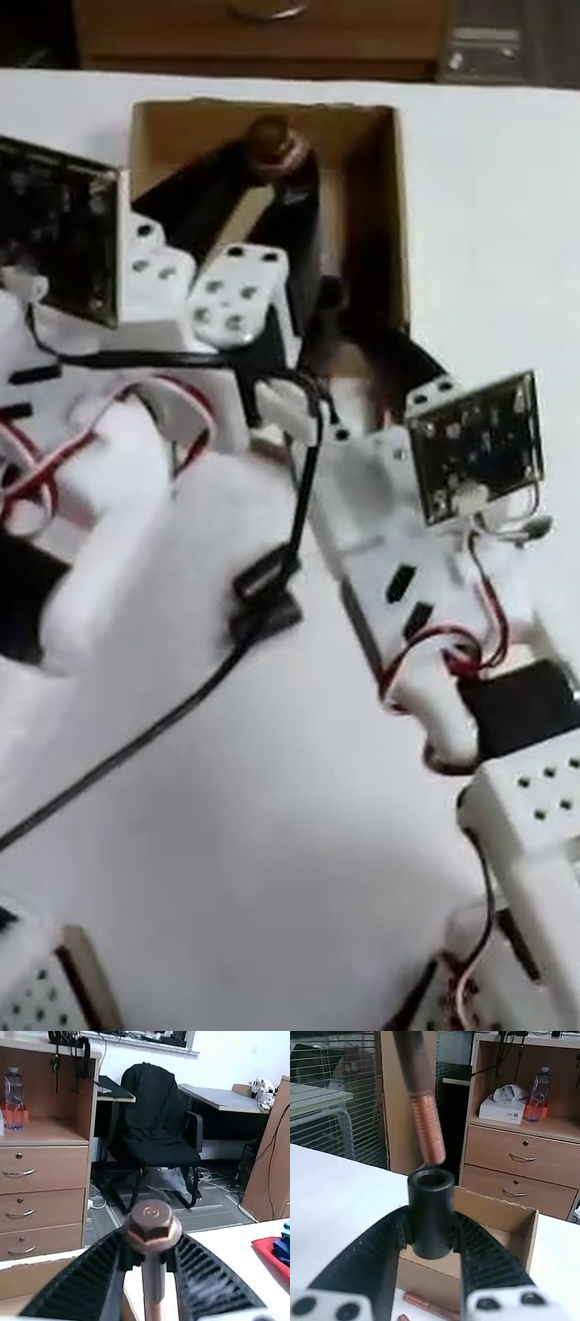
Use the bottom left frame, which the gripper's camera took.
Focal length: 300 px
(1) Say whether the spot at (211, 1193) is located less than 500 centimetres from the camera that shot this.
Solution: yes
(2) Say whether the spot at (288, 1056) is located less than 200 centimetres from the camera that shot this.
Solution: no
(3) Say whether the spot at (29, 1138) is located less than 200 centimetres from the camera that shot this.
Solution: yes
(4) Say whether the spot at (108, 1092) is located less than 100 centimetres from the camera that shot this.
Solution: no
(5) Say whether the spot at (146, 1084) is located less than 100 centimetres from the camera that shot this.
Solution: no
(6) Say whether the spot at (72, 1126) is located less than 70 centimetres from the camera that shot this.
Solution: no
